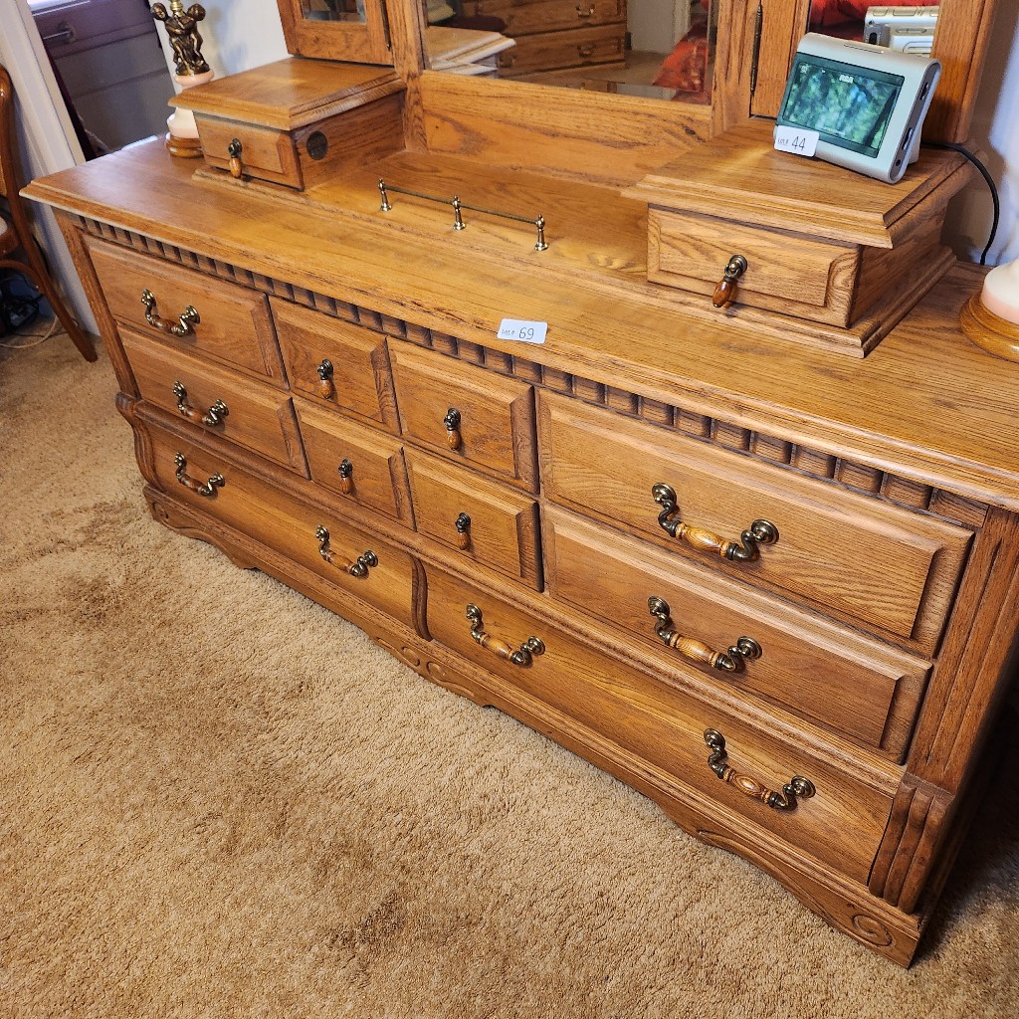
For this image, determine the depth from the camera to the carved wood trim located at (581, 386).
Around 1.66 meters

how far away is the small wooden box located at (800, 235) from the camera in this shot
Around 1.53 meters

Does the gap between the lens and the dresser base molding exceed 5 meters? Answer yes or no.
No

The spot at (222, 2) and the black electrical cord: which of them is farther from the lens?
The spot at (222, 2)

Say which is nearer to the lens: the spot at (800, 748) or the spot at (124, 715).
The spot at (800, 748)

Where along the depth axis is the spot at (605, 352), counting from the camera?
Around 1.58 meters

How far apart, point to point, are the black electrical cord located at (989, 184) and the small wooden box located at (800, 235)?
Around 0.29 meters

